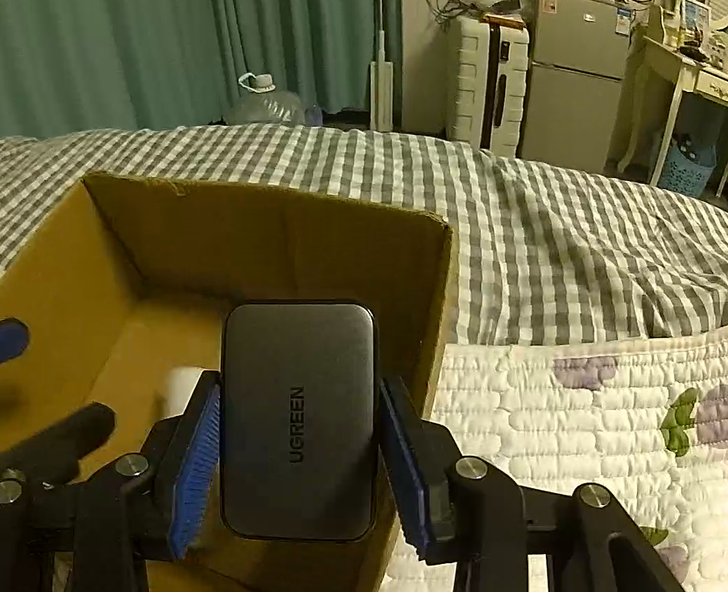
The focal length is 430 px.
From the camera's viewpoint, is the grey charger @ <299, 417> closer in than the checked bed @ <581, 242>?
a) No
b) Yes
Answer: b) Yes
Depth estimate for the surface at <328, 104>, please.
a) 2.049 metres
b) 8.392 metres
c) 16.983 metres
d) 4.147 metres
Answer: a) 2.049 metres
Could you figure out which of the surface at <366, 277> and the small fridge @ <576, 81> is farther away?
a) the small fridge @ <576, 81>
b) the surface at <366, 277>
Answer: a) the small fridge @ <576, 81>
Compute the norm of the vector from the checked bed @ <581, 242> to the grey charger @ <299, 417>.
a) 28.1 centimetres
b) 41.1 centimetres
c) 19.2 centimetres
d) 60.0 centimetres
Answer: a) 28.1 centimetres
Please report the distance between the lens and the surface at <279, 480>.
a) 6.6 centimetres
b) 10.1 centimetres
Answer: b) 10.1 centimetres
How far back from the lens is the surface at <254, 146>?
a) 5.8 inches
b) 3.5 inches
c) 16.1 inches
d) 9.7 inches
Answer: c) 16.1 inches
